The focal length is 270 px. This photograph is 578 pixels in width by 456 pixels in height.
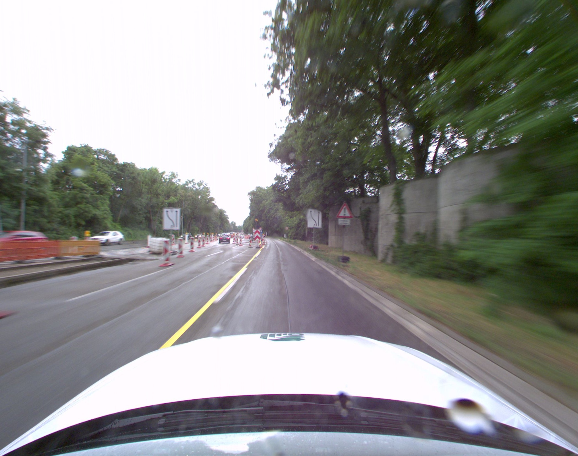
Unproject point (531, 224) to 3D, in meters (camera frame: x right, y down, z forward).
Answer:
(3.99, -0.05, 4.57)

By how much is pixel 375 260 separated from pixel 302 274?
237 inches

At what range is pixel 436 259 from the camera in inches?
332

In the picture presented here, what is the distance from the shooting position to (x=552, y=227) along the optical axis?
4.31 metres

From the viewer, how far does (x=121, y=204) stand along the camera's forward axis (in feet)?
172

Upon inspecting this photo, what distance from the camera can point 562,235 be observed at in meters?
4.31

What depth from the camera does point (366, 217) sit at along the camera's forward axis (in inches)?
814

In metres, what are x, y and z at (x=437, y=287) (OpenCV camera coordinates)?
(3.51, 1.41, 6.48)

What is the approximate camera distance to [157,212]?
180 ft

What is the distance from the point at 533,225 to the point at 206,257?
50.7 ft

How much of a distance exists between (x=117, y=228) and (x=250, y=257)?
35.3m

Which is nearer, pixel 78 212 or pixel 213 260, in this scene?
pixel 213 260

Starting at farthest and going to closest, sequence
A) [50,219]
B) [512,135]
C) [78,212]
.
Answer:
[78,212] → [50,219] → [512,135]

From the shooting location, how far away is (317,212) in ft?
77.2

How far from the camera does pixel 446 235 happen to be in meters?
9.55

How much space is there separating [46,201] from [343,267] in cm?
3150

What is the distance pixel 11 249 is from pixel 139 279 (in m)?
8.88

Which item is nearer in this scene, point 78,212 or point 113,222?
point 78,212

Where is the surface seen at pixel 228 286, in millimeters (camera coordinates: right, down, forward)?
(-1800, 1704, 7736)

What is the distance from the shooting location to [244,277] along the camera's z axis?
9194 millimetres

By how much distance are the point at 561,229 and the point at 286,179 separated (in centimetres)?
4421

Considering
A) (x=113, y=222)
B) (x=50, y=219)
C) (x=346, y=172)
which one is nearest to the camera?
(x=346, y=172)

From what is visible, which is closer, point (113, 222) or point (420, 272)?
point (420, 272)
